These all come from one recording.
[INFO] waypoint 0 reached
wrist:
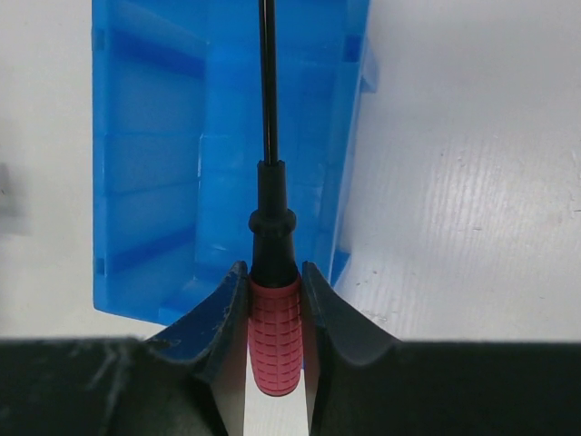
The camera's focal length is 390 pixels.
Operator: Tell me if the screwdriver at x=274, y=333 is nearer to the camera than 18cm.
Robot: Yes
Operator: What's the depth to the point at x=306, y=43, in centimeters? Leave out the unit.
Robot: 28.9
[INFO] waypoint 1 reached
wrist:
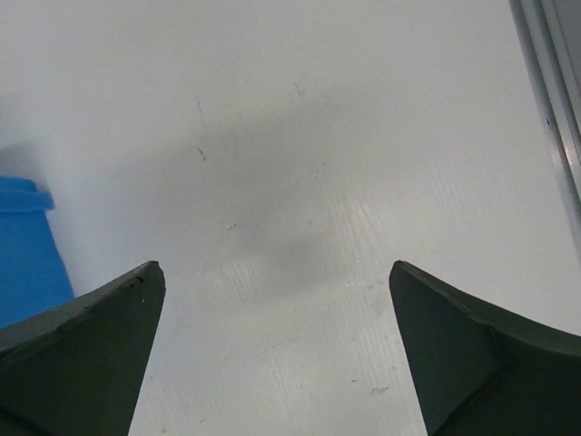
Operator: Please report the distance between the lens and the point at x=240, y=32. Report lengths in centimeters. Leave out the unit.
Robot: 33.9
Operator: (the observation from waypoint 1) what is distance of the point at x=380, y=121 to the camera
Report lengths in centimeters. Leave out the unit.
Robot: 34.3
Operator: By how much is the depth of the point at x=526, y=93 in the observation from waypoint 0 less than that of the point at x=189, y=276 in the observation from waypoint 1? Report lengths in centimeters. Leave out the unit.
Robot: 8.7
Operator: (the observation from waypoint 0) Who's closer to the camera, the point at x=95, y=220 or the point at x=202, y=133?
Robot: point at x=95, y=220
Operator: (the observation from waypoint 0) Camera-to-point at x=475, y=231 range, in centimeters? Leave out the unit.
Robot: 28.3
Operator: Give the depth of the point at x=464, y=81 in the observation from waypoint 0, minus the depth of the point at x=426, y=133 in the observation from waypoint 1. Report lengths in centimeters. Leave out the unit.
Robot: -7.7
